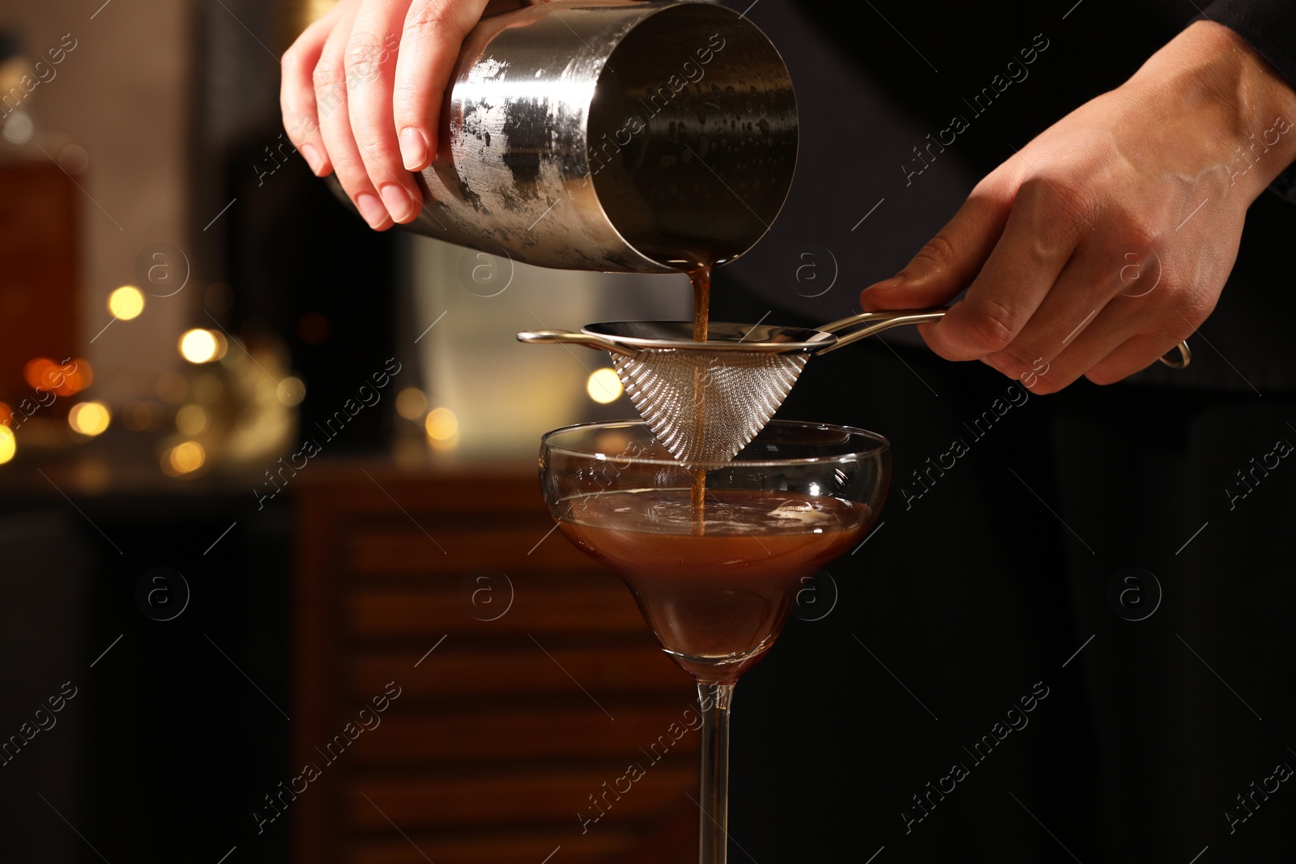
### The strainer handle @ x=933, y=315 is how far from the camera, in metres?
0.567m

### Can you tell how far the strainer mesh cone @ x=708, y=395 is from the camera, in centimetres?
56.4cm

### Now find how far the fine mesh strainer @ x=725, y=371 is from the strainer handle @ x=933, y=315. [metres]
0.068m

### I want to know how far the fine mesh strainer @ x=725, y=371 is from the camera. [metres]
0.557m

